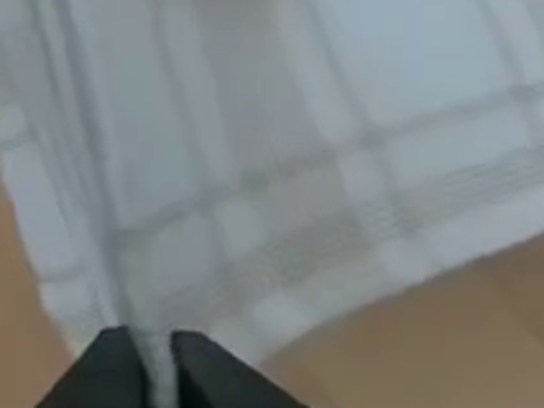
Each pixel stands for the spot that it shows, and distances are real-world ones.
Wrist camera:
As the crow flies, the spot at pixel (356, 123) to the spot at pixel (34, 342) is 102 millimetres.
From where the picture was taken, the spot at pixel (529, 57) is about 196 millimetres away.
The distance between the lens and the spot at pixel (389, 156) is 190 millimetres.
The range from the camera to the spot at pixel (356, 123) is 188 millimetres.
